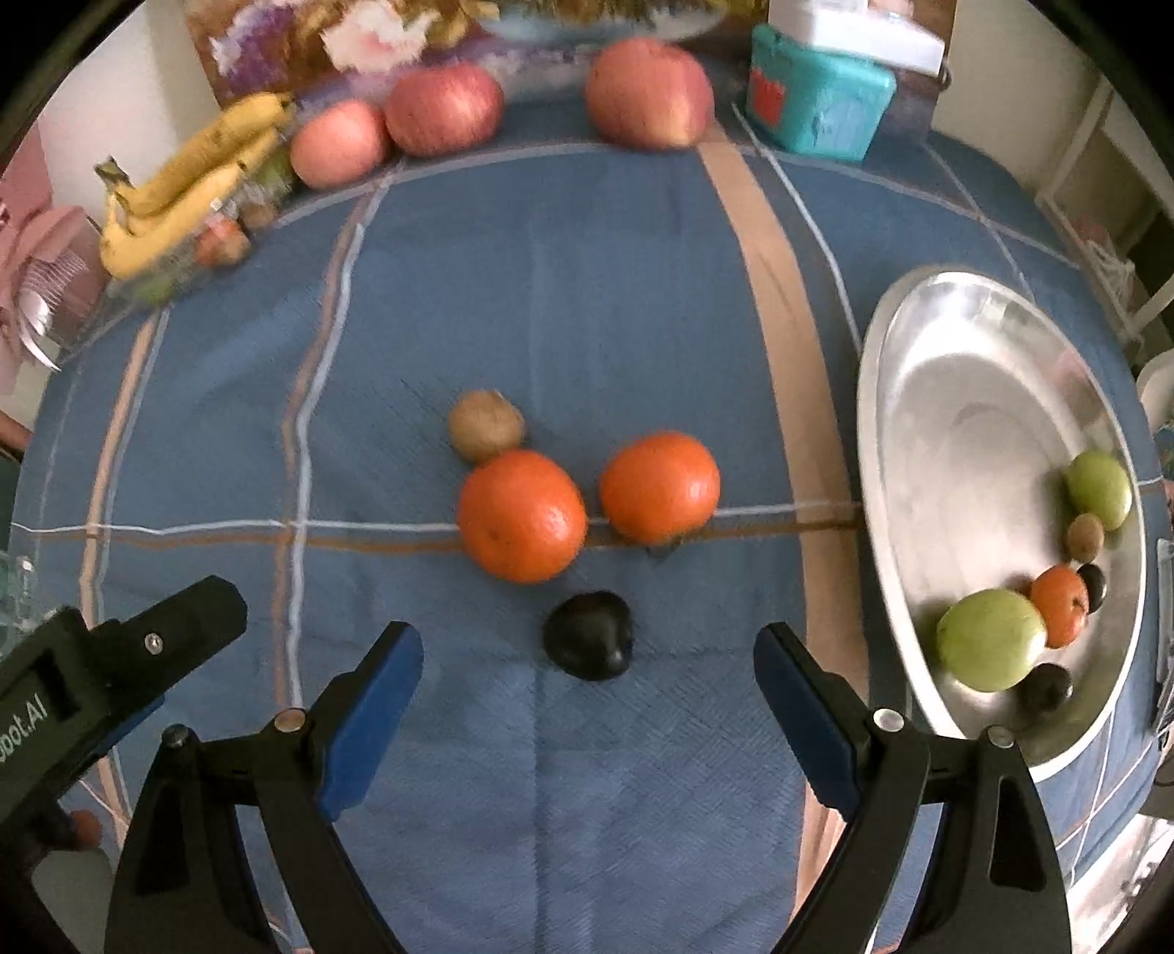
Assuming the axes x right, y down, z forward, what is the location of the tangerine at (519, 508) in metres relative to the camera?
(-0.018, 0.001, 0.123)
